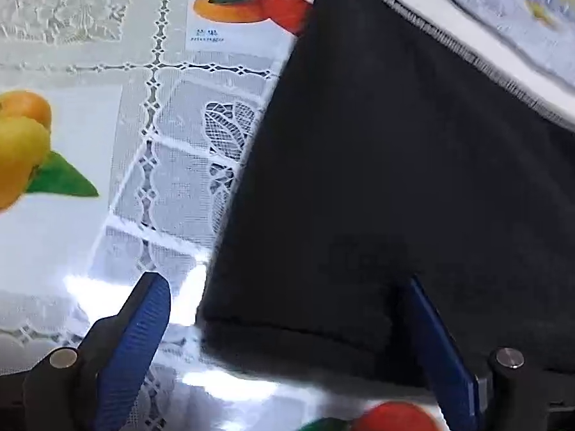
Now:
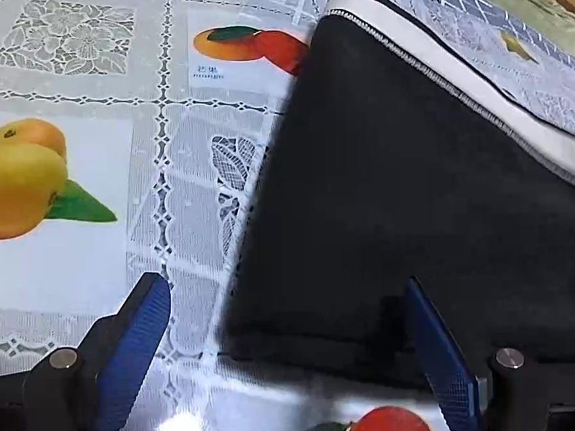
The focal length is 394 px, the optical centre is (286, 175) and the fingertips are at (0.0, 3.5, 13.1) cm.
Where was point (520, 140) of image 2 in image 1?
[542, 110]
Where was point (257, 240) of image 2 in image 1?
[246, 215]
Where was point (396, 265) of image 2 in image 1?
[397, 250]
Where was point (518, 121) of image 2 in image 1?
[543, 89]
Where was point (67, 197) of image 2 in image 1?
[49, 170]
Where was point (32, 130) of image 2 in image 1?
[19, 102]
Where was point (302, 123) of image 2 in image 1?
[298, 89]
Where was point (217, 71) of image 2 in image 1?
[218, 34]
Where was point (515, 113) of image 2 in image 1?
[540, 81]
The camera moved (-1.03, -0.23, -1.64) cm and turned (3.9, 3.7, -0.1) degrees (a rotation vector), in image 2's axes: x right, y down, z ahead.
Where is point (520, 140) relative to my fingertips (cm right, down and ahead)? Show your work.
Match in image 1: (542, 110)
Lens distortion: too large to triangulate
Estimated depth ≈ 24.6 cm
Right of the camera ≈ 16.8 cm
Down from the camera ≈ -2.5 cm
From the fingertips = (right, down, depth) - fingertips = (16.8, -2.5, 24.6) - (0.0, 3.5, 13.1) = (16.8, -6.0, 11.5) cm
Between the fingers? no
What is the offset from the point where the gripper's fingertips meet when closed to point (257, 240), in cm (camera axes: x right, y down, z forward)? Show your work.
Match in image 1: (246, 215)
Lens distortion: small
Without the rotation = (246, 215) rotated by (-3.9, -3.7, 0.1) degrees = (219, 243)
Disparity in x = 219 - 257 = -38 px
Pixels from centre = 219 - 286 = -67 px
Depth = (focal length * move right - pixels from centre * move ahead) / disparity = (394 * (-1.03) - (-67) * (-1.64)) / (-38) = (-405.82 - 109.88) / (-38) = -515.7 / (-38) = 13.6 cm
Right of the camera = (x - centre x) * depth / focal length = (257 - 286) * 13.6 / 394 = -1.0 cm
Down from the camera = (y - centre y) * depth / focal length = (240 - 175) * 13.6 / 394 = 2.2 cm
From the fingertips = (right, down, depth) - fingertips = (-1.0, 2.2, 13.6) - (0.0, 3.5, 13.1) = (-1.0, -1.3, 0.5) cm
Between the fingers? maybe
